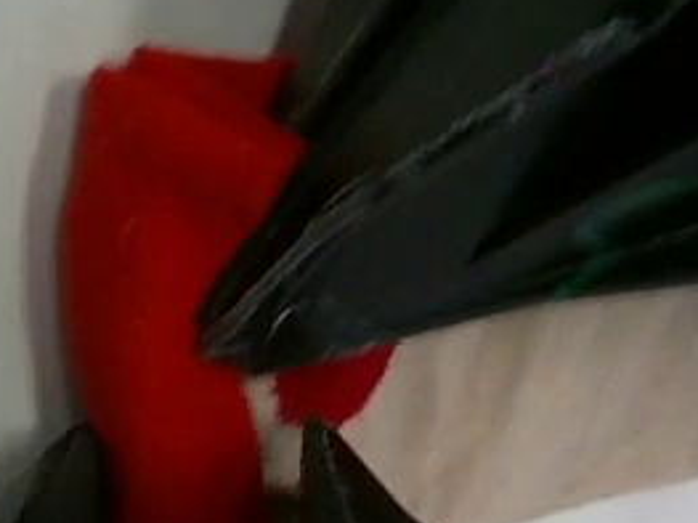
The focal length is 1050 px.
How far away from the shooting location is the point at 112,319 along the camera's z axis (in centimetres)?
13.0

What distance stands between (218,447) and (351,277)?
0.031m

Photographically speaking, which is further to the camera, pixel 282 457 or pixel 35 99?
pixel 282 457

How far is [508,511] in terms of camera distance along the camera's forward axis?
206mm

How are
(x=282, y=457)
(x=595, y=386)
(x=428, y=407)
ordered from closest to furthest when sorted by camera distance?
(x=282, y=457) < (x=428, y=407) < (x=595, y=386)

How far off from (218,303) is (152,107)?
2.6 cm

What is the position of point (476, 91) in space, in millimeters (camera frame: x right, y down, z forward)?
(12, -17, 105)

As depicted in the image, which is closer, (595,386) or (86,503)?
(86,503)

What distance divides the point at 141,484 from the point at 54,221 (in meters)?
0.037

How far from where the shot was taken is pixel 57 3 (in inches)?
5.10

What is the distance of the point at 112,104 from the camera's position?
0.128 m

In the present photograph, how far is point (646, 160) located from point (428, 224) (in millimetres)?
24

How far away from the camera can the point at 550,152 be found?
4.78 inches

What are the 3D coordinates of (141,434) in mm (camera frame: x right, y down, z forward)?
(-27, 22, 133)

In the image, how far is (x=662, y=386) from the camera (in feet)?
0.729

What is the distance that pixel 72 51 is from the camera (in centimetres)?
13.2

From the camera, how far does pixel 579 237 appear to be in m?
0.132

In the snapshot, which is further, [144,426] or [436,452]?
[436,452]

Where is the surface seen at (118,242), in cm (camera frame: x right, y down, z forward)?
(-2.9, -0.2, 12.8)

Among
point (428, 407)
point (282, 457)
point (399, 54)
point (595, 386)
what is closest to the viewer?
point (399, 54)

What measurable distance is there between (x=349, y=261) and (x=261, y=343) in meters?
0.018

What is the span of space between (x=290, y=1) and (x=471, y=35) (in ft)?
0.161

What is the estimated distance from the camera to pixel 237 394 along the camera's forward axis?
0.458ft
